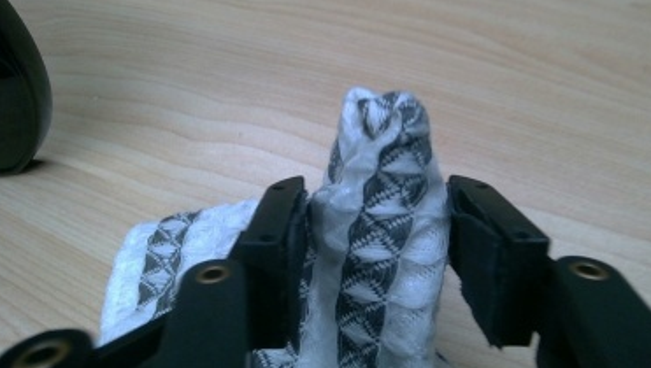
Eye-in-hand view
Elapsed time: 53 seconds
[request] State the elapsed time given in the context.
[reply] 53 seconds
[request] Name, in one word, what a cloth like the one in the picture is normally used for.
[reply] Wiping
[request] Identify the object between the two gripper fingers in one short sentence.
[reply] It is a bunched-up white cloth with dark patterned stripes.
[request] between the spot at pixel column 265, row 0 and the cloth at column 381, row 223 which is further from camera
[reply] The spot at pixel column 265, row 0.
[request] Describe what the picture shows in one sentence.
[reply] A black two-fingered gripper is pinching a white cloth with dark patterned stripes above a light wood-grain surface, with part of a shiny black object at the left edge.
